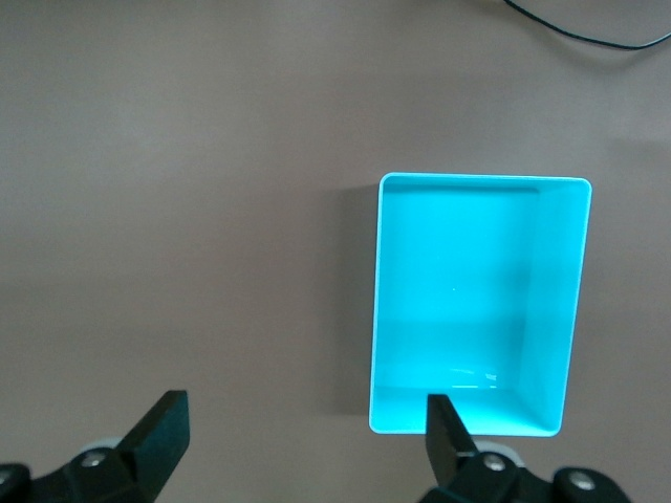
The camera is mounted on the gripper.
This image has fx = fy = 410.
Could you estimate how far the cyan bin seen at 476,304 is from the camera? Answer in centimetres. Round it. It's about 58 centimetres away.
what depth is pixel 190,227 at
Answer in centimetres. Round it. I'd estimate 56 centimetres.
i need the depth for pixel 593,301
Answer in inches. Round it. The camera is 23 inches from pixel 593,301.
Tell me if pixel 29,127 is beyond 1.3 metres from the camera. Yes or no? no
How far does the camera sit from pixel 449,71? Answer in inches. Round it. Maybe 21 inches.
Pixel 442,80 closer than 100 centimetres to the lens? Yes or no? yes
